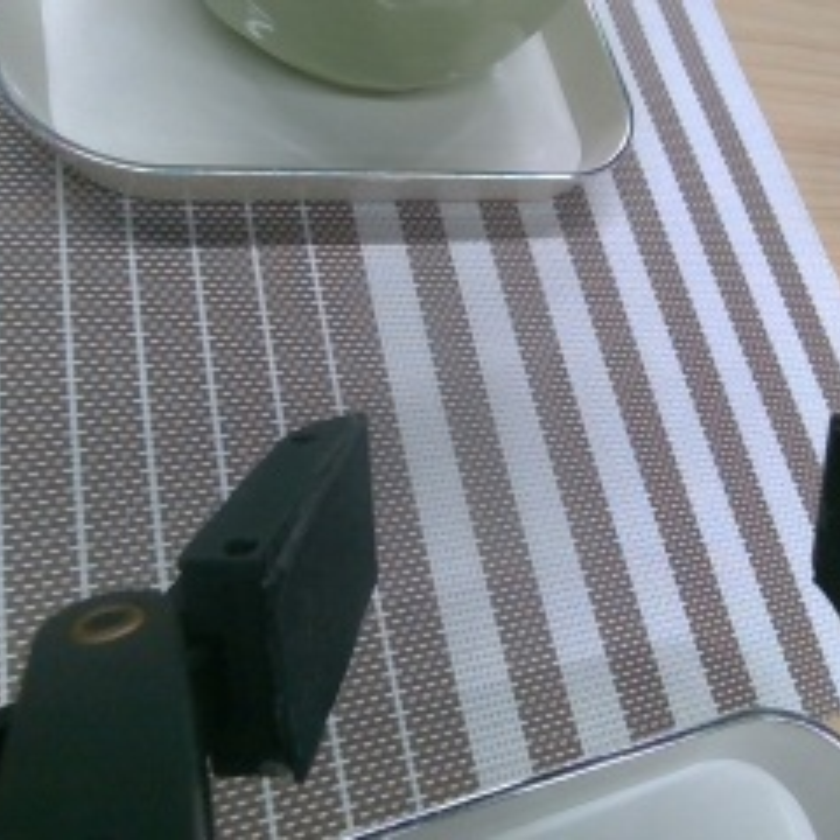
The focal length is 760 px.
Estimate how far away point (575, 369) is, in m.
0.19
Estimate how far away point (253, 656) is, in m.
0.07
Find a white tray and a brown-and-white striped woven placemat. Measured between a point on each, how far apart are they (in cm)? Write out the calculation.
White tray: at (152, 96), depth ≈ 17.8 cm
Brown-and-white striped woven placemat: at (61, 344), depth ≈ 15.1 cm
Gap in the image plane ≈ 6.2 cm
Depth gap = 17.8 - 15.1 = 2.7 cm
Distance = √(gap in the image plane² + depth gap²) = √(6.2² + 2.7²) = 6.8 cm
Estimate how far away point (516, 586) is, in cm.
16.4
